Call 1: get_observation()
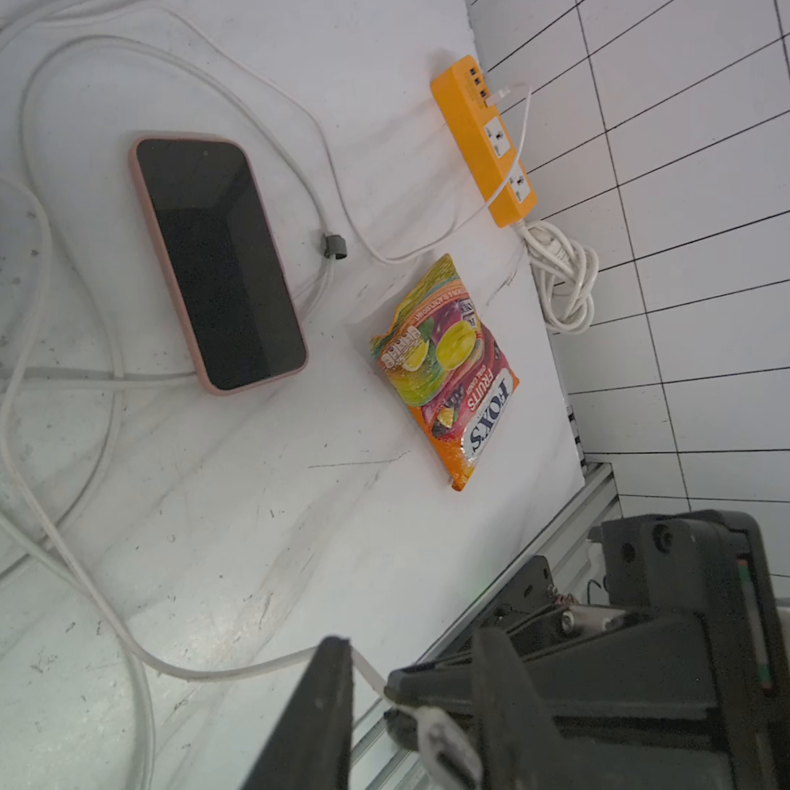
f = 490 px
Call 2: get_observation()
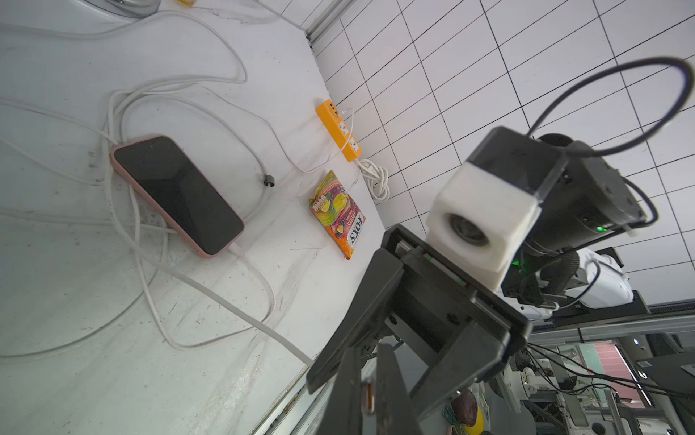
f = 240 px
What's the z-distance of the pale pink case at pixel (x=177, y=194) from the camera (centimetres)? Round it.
30 cm

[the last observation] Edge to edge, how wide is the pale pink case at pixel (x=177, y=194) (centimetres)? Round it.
7 cm

